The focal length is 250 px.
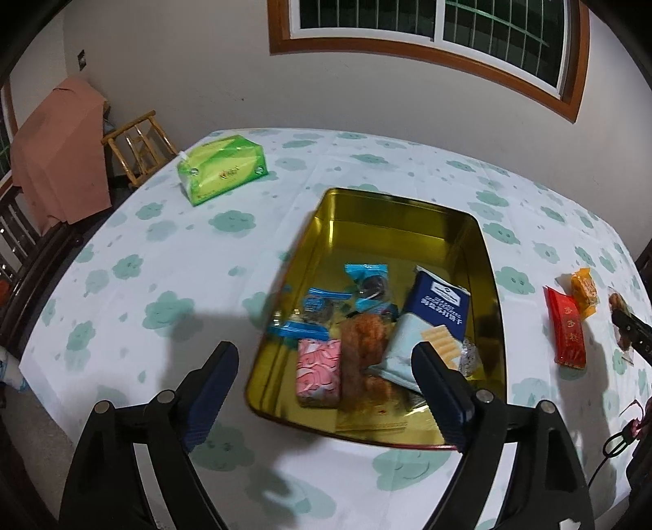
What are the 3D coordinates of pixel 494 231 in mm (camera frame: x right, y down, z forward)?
(252, -68, 306)

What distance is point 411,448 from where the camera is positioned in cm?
11.7

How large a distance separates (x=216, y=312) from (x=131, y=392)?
126mm

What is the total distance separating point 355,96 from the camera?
93.8 cm

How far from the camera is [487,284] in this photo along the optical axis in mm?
197

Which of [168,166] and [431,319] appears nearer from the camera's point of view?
[431,319]

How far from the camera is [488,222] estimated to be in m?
0.32

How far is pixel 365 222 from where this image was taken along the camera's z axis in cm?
29.4

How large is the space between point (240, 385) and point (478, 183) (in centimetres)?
49.9

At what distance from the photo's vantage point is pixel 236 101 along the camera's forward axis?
1050 mm

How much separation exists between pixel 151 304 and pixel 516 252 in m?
0.47

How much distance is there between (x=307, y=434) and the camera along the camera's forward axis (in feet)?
0.53

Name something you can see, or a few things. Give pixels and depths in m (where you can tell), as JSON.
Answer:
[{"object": "green tissue pack", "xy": [223, 168], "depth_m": 0.333}, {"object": "pink patterned packet", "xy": [319, 372], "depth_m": 0.167}, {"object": "gold rectangular metal tin", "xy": [407, 228], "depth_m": 0.286}, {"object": "orange-brown clear-wrapped snack", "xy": [361, 350]}, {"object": "navy-and-pale-blue cracker bag", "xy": [423, 323], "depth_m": 0.170}]

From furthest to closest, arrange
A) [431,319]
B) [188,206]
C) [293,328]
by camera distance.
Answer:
[188,206] > [293,328] > [431,319]

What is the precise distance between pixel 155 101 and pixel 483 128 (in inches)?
76.16

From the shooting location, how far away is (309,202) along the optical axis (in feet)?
1.10

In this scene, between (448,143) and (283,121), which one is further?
(283,121)

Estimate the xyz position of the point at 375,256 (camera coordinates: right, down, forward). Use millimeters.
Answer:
(55, -23, 271)
